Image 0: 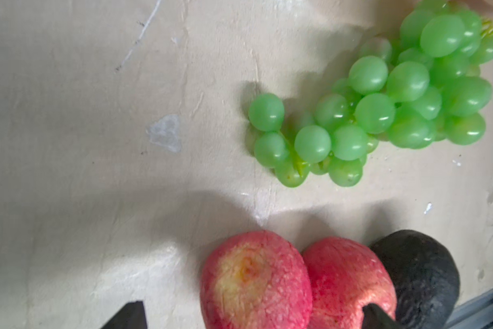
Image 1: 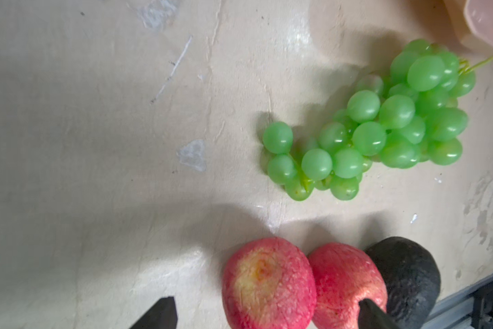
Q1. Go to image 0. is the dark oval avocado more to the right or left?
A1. Right.

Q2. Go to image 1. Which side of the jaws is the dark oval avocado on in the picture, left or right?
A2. Right.

